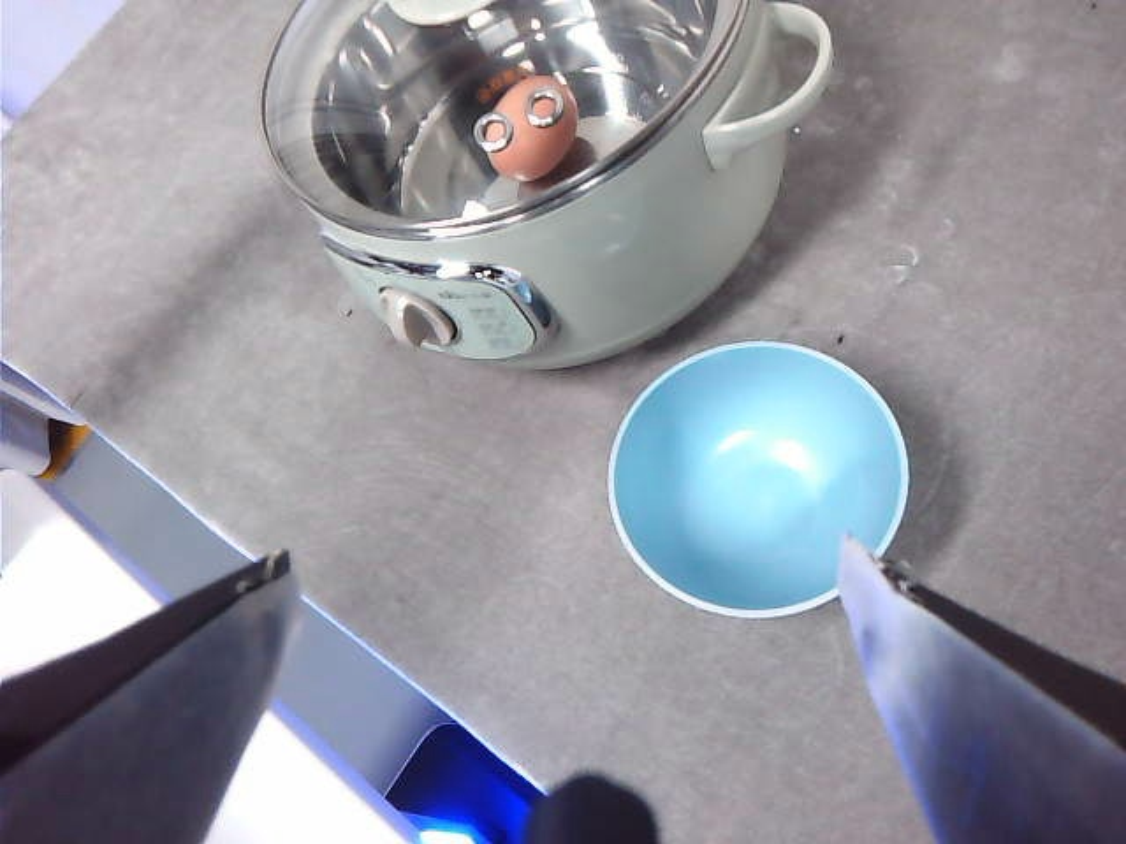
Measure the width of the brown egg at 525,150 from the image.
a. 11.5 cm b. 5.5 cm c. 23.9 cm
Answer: b.
